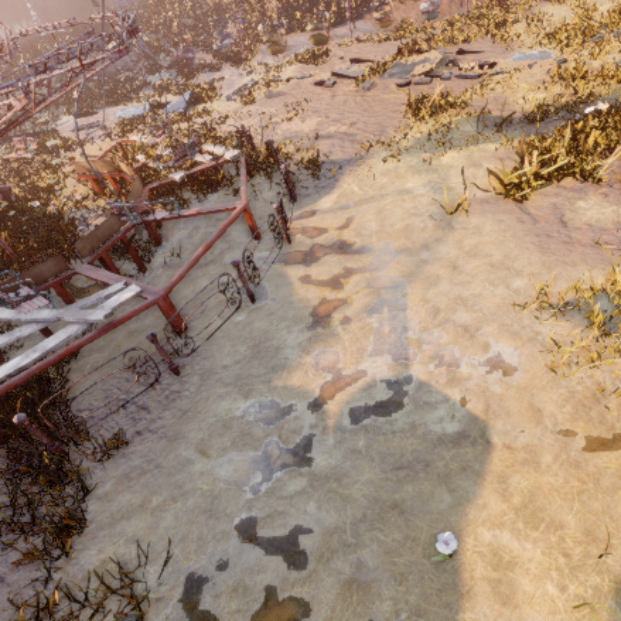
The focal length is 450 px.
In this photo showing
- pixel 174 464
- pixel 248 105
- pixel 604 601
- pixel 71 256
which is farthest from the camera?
pixel 248 105

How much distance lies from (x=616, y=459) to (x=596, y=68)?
13.7m

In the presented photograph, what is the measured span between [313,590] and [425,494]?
161 centimetres

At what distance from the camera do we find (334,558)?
190 inches

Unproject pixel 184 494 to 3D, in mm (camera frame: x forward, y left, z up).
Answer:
(6023, 1621, -2433)

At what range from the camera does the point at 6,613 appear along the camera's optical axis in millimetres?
5468

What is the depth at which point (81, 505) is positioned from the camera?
6404 mm

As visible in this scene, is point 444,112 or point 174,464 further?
point 444,112

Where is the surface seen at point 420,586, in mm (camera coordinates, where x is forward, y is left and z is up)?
(4334, -1134, -2835)

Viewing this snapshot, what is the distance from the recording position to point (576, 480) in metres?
4.64

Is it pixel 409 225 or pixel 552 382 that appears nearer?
pixel 552 382

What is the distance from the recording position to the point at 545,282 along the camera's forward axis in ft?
23.4

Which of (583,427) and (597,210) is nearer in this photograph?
(583,427)

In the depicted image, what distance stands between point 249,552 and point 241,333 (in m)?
4.00

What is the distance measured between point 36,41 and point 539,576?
55609mm

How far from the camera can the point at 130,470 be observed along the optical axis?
661 centimetres

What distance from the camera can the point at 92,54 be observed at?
34.0 m

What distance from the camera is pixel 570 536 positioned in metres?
4.24

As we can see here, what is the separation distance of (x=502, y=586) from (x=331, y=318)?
4.88 meters

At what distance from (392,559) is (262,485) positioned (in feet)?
6.37

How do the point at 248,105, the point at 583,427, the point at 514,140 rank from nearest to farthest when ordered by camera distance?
1. the point at 583,427
2. the point at 514,140
3. the point at 248,105

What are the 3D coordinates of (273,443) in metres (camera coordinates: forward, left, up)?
(6.27, 0.48, -1.86)

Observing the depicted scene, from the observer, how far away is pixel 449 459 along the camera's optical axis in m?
5.30
